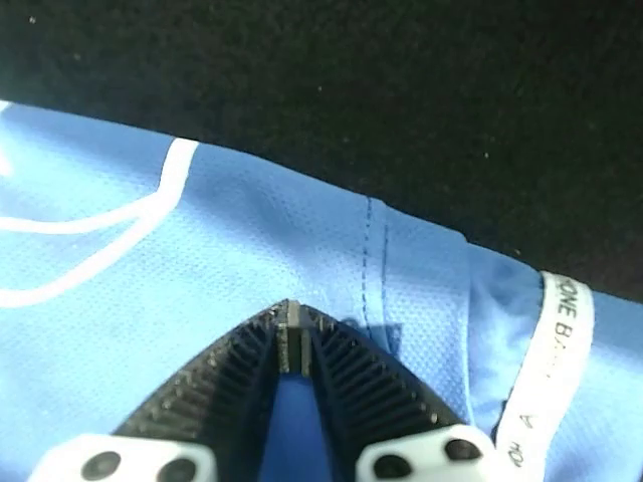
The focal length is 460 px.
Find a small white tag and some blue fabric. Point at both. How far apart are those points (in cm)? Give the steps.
Small white tag: pixel (553, 369), depth: about 12.3 cm
Blue fabric: pixel (257, 235), depth: about 12.3 cm
Offset across the image: about 8.7 cm
Depth offset = 12.3 - 12.3 = 0.0 cm
Total distance = sqrt(offset across the image^2 + depth offset^2) = sqrt(8.7^2 + 0.0^2) = 8.7 cm
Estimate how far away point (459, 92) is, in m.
0.13
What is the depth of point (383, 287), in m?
0.12
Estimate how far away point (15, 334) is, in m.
0.13
